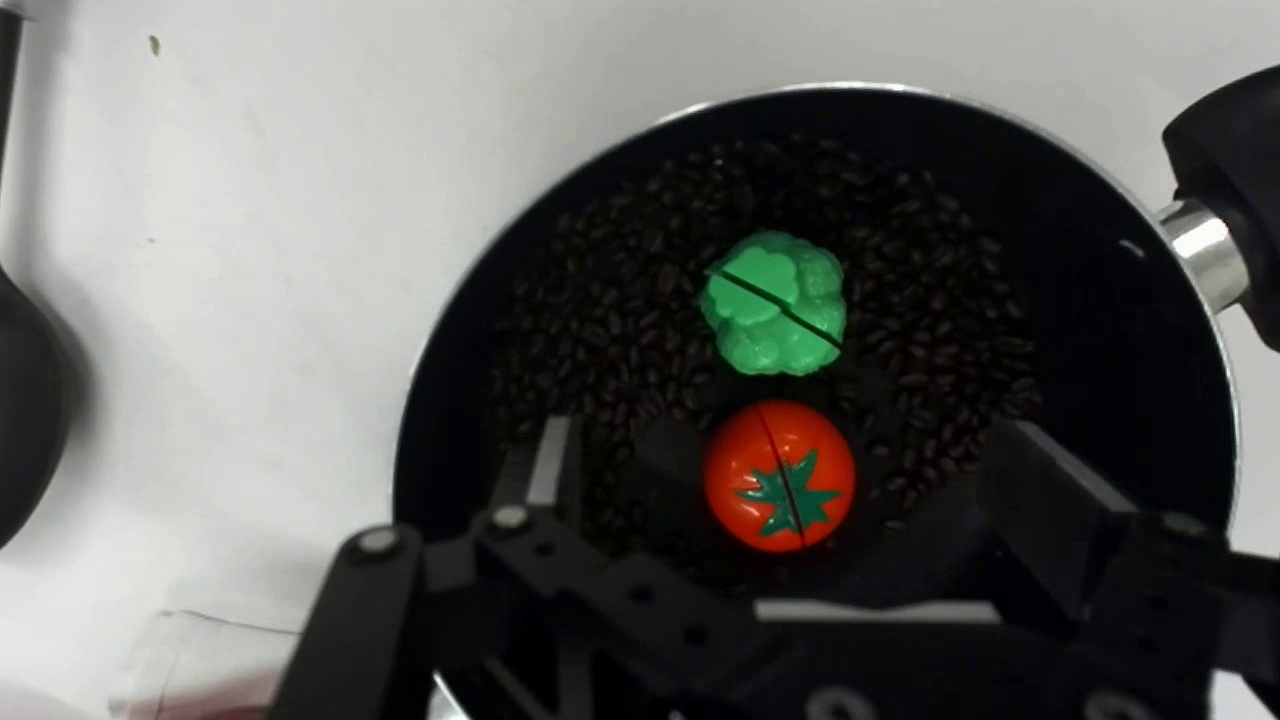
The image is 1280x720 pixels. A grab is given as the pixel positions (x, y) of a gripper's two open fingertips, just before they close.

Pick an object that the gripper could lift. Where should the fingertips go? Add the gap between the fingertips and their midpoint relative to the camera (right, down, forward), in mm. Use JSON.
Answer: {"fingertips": [[680, 486], [868, 431]], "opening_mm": 80, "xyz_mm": [55, 41, 303]}

